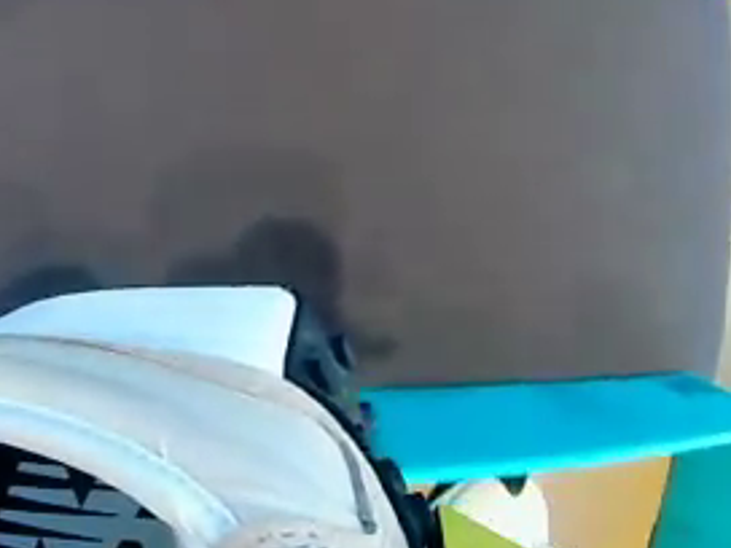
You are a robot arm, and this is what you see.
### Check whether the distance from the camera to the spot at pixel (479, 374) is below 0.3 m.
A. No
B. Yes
A

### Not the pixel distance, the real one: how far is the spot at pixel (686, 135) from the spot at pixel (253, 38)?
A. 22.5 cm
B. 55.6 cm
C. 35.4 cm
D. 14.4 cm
C

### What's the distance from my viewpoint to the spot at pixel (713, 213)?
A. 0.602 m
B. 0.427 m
B

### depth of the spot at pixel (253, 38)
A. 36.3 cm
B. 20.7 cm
A

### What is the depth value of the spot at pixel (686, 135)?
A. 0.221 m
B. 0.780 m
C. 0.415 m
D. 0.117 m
C

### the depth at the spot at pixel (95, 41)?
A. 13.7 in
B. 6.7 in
A

